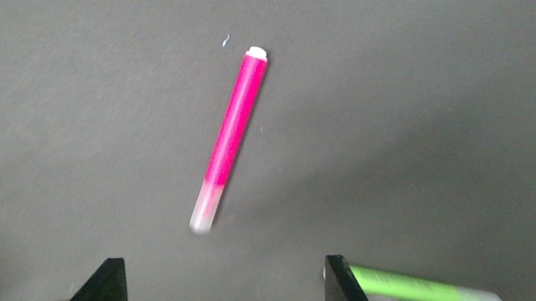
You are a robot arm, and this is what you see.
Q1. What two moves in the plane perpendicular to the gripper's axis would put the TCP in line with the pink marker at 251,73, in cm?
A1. To center the pink marker at 251,73 on the tool axis, the gripper moves 1.2 centimeters to the right and 10.4 centimeters up.

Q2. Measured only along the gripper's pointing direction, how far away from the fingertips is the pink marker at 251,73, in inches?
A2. It's 3.3 inches.

